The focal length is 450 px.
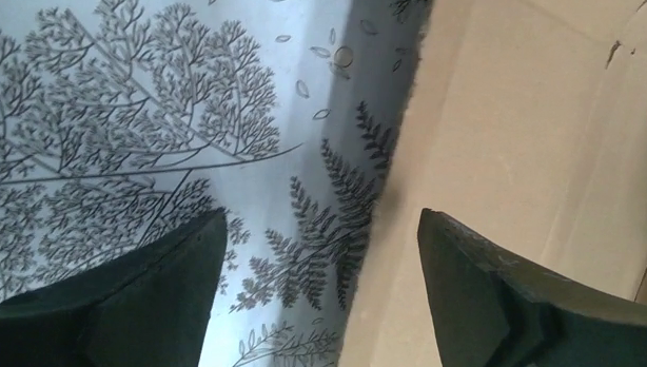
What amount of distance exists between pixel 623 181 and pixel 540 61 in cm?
13.7

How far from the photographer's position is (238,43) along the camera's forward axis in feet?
0.450

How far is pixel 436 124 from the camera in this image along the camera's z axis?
182mm

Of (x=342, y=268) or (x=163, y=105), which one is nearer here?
(x=163, y=105)

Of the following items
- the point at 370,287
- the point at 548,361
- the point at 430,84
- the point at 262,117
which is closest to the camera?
the point at 548,361

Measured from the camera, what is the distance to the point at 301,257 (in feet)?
0.580

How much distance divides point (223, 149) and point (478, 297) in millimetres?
90

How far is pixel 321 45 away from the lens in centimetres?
15.2

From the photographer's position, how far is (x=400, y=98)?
0.177 meters

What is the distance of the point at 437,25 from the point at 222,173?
0.317 ft

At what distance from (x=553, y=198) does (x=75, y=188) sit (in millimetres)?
231

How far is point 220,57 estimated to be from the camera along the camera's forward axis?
13.6 centimetres

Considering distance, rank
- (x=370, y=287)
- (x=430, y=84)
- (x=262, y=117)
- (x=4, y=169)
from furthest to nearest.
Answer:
(x=370, y=287) > (x=430, y=84) > (x=262, y=117) > (x=4, y=169)

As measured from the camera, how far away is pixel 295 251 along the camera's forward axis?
0.174m

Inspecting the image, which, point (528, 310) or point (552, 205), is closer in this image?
point (528, 310)

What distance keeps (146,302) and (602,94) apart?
250mm

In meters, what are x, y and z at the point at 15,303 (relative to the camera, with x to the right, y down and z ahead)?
(-0.051, 0.020, 0.076)

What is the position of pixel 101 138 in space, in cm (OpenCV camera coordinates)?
(-6.2, -1.3, 12.6)

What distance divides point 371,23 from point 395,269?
106mm

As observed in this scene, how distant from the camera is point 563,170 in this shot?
24.3 centimetres

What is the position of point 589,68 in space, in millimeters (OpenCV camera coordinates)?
(135, -59, 227)

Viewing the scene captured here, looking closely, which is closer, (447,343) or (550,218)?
(447,343)

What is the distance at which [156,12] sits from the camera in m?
0.123
